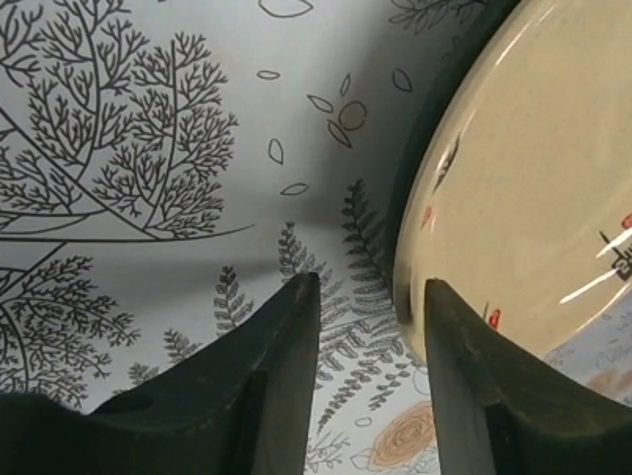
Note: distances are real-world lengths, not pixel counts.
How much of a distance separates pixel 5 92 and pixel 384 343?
136mm

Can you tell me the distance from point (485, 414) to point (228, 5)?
3.21 inches

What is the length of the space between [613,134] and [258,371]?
144mm

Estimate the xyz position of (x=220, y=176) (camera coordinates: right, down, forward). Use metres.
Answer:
(-0.020, -0.013, 0.132)

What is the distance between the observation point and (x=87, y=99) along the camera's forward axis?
0.110 metres

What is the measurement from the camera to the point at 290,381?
0.093m

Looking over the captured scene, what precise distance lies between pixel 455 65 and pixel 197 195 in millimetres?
60

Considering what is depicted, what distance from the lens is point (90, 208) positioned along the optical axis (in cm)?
12.3

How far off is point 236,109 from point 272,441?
67 mm

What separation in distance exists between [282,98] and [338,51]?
0.015 meters

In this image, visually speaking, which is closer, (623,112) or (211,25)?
(211,25)

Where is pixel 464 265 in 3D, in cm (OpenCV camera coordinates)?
(4.3, 0.8, 17.6)

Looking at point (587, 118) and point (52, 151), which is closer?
point (52, 151)

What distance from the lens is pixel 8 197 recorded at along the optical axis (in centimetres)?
11.4

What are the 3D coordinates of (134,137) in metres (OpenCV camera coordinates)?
(-0.033, -0.019, 0.118)

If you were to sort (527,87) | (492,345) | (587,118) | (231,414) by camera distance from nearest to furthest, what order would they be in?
1. (231,414)
2. (492,345)
3. (527,87)
4. (587,118)

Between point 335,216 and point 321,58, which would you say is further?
point 335,216

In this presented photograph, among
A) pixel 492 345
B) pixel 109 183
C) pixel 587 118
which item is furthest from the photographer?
pixel 587 118

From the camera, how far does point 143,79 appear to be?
0.112 meters

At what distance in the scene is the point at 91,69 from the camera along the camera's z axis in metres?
0.107

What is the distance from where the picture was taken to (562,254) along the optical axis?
8.01 inches

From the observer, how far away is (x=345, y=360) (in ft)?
0.645

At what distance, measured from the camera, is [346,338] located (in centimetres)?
19.0
